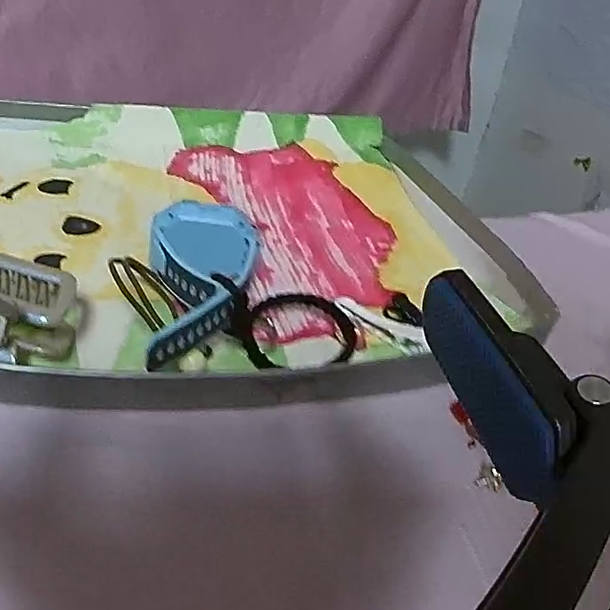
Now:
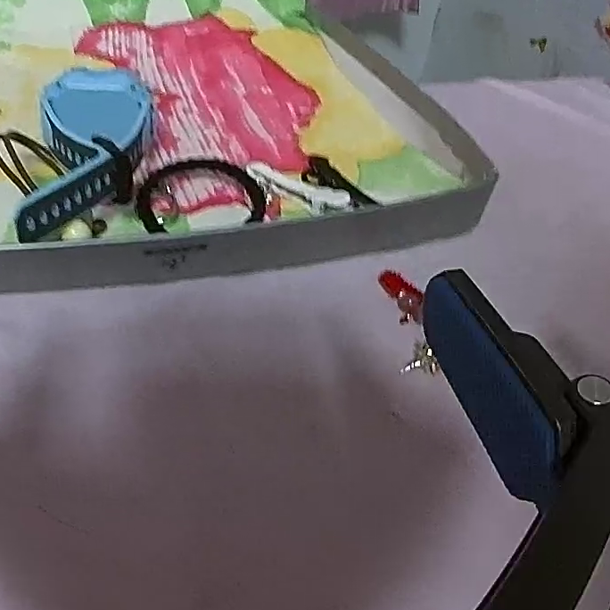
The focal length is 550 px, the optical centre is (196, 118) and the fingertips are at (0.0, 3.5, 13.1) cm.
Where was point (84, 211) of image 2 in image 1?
[200, 342]
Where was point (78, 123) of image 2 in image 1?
[194, 256]
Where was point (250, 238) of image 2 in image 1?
[347, 373]
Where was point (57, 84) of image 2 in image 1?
[168, 213]
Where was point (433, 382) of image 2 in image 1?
[493, 495]
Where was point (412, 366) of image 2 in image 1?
[478, 484]
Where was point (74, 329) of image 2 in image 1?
[179, 445]
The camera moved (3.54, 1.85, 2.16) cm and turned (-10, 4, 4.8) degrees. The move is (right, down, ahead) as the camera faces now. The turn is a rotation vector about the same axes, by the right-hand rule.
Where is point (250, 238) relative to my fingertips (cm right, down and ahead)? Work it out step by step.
Same point in image 1: (347, 373)
Lens distortion: too large to triangulate
Depth ≈ 20.0 cm
Right of the camera = (x − centre x) × depth / focal length = (250 − 196) × 20.0 / 550 = 2.0 cm
Down from the camera = (y − centre y) × depth / focal length = (238 − 118) × 20.0 / 550 = 4.4 cm
Offset = (right, down, depth) − fingertips = (2.0, 4.4, 20.0) − (0.0, 3.5, 13.1) = (2.0, 0.9, 6.9) cm
Would the fingertips close on that exact spot? no
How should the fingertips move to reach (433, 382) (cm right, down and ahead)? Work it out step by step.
Same point in image 1: (493, 495)
Lens distortion: too large to triangulate
Depth ≈ 17.6 cm
Right of the camera ≈ 8.9 cm
Down from the camera ≈ 9.9 cm
Offset = (right, down, depth) − fingertips = (8.9, 9.9, 17.6) − (0.0, 3.5, 13.1) = (8.9, 6.4, 4.5) cm
Would the fingertips close on that exact spot? no
